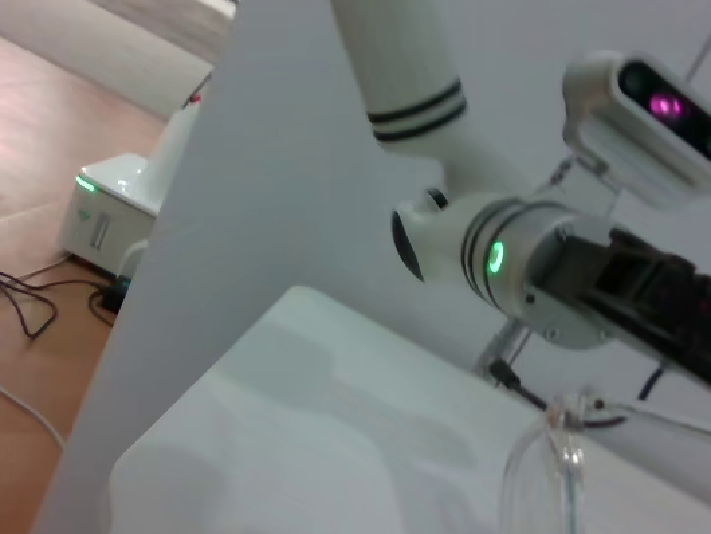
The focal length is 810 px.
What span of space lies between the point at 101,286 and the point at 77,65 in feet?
8.494

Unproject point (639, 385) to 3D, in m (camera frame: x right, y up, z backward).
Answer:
(0.276, -0.116, -0.799)

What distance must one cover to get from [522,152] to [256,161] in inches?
10.16

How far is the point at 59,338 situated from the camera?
1.925 meters

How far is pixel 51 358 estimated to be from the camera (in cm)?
183.7

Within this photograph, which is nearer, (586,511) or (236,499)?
(236,499)

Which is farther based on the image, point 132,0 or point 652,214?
point 132,0

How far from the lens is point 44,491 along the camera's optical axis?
57.38 inches

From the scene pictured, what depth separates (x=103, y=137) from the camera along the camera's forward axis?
11.382 feet

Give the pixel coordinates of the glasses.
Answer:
(543, 514)

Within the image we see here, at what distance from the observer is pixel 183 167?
0.831 m

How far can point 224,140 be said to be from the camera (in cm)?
81.3

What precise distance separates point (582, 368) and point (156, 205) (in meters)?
1.649

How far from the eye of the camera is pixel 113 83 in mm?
4425

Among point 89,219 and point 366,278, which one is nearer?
point 366,278

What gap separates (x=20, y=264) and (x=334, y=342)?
1682 mm

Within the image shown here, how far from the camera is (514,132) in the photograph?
0.755m

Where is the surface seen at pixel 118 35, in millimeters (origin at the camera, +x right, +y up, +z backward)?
(-1379, 1347, -4777)
